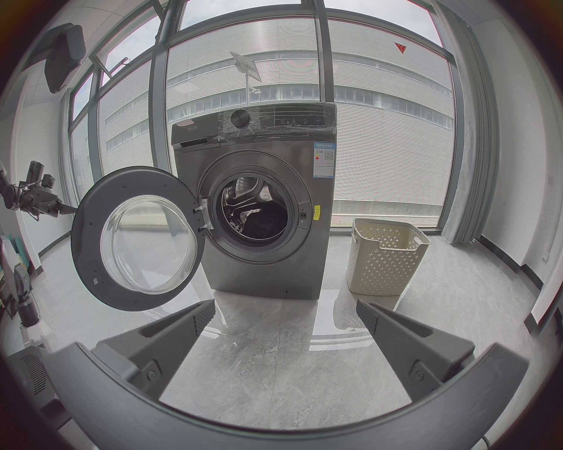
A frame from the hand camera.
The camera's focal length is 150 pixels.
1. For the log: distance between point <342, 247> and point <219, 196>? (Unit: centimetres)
About 98.3 cm, straight-line.
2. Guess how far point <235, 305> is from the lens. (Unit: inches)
27.5 in, roughly.
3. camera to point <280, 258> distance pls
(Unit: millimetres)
It's roughly 618 mm from the lens.
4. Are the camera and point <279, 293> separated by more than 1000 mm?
no
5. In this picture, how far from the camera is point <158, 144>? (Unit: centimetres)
103.6 cm from the camera.
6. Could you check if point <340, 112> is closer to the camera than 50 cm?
no
